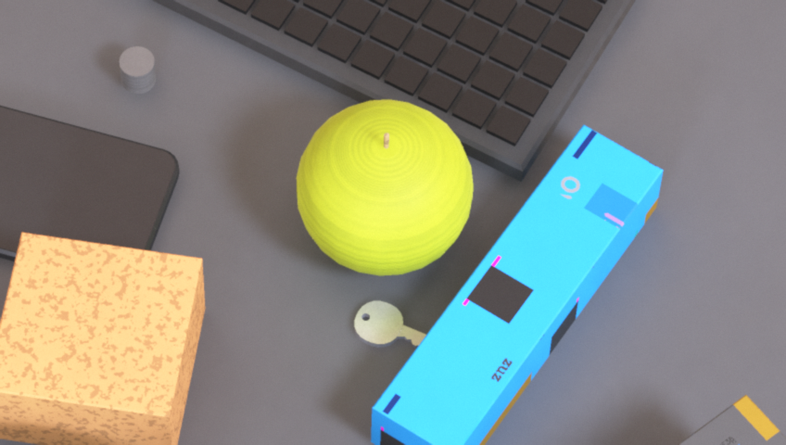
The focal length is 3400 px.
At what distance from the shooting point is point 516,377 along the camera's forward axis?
1577 millimetres

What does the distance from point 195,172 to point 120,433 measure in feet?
0.52

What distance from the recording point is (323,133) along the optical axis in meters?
1.60

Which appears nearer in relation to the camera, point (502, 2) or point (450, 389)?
point (450, 389)

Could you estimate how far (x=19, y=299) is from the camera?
1566 millimetres

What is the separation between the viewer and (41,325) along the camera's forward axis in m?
1.56

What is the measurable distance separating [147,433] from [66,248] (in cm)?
9.6

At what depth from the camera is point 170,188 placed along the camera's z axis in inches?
64.87

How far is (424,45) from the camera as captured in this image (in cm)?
167.9

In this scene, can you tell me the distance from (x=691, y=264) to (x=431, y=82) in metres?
0.16

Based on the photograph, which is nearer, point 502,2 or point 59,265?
point 59,265

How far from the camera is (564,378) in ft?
5.28

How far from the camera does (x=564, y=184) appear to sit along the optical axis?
1618 mm

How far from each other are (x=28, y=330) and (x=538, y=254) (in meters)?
0.24

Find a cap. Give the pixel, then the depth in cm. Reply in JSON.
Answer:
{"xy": [137, 69], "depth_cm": 166.9}

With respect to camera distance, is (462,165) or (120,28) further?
(120,28)

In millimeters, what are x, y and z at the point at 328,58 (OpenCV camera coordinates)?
(-32, -81, 1678)

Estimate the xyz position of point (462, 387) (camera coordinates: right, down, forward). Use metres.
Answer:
(0.032, 0.076, 1.565)

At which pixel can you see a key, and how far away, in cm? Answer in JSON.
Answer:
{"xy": [384, 325], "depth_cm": 161.8}
